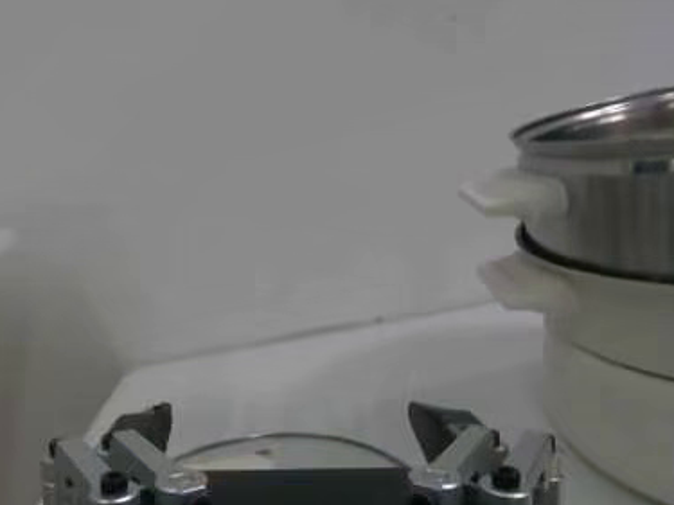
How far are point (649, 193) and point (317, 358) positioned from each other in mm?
418

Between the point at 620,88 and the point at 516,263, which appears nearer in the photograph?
the point at 516,263

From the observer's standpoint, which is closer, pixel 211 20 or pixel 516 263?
pixel 516 263

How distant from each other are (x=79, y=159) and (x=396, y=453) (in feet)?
1.60

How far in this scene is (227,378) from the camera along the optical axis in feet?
2.15

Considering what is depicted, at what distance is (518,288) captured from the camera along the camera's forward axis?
0.38m

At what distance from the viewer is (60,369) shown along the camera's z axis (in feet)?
2.40

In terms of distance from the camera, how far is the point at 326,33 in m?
0.66

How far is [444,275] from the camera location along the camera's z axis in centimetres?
72.8

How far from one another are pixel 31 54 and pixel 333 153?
1.197 ft

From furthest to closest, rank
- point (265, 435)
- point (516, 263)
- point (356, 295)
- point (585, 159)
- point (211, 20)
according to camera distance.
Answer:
1. point (356, 295)
2. point (211, 20)
3. point (265, 435)
4. point (516, 263)
5. point (585, 159)

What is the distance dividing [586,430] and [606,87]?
43.6 cm

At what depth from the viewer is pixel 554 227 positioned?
371 millimetres

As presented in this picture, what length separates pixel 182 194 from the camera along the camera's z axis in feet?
2.27

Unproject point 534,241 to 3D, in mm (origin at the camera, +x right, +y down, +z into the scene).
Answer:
(126, -6, 405)

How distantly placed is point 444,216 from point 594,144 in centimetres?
38.3

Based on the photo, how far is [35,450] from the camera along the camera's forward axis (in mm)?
750

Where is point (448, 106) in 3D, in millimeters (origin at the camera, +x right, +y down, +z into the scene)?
(120, -160, 686)

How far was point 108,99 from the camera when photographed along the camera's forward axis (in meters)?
0.66

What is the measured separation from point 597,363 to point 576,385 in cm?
3.0

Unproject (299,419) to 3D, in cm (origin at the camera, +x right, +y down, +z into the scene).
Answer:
(-3.6, 15.3, 53.7)

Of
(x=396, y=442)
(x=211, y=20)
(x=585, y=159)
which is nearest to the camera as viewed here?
(x=585, y=159)

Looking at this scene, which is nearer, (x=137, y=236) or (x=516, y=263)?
(x=516, y=263)
